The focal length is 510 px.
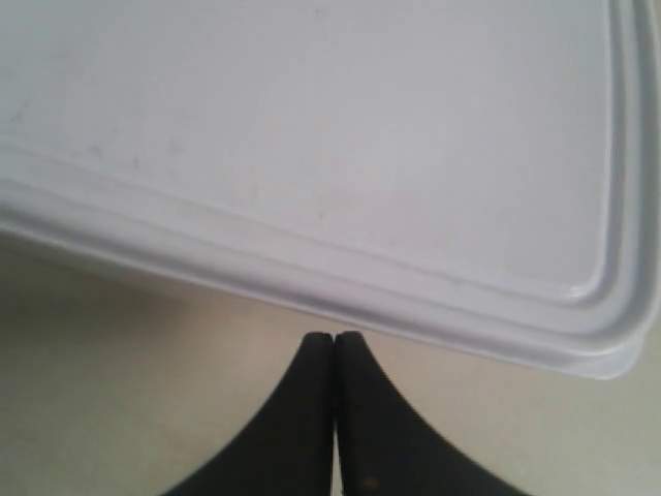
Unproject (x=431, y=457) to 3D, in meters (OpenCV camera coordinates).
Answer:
(0.014, 0.031, 0.070)

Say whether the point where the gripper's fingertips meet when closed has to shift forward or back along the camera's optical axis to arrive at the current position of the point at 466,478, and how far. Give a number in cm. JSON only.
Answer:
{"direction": "back", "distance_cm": 5.6}

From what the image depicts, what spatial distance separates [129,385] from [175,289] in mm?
30

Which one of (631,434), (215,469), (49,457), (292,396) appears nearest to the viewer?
(215,469)

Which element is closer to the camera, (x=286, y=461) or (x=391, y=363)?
(x=286, y=461)

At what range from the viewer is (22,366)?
14.1 centimetres

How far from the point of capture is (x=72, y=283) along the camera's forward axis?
15.2 cm

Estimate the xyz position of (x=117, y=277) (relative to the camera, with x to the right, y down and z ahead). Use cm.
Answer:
(-6.4, 1.5, 15.5)

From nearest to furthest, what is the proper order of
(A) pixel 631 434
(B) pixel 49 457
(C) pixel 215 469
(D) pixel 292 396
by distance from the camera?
(C) pixel 215 469 → (D) pixel 292 396 → (B) pixel 49 457 → (A) pixel 631 434

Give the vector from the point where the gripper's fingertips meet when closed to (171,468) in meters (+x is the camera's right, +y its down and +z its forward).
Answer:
(-0.045, 0.032, 0.021)

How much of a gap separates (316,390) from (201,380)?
7.3 cm

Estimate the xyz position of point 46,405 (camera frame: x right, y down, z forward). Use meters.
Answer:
(-0.077, 0.048, 0.140)

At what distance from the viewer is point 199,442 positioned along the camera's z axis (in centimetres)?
14.5

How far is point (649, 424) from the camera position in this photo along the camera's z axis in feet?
0.606

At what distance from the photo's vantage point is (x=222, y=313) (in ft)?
0.522

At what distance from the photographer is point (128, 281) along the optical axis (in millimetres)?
156

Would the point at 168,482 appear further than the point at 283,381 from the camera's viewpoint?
Yes

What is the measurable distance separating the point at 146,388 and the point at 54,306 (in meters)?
0.036

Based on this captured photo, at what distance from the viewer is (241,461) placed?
0.221 ft

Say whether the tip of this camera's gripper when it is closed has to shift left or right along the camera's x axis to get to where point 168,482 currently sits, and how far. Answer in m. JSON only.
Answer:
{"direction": "left", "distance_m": 0.045}

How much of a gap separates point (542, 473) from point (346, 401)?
116 mm

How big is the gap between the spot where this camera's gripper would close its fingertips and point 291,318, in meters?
0.046

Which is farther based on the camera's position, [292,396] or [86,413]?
[86,413]

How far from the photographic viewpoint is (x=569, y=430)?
176 millimetres

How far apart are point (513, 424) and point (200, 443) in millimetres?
102

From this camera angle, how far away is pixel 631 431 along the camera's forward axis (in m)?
0.182

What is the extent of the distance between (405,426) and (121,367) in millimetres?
100
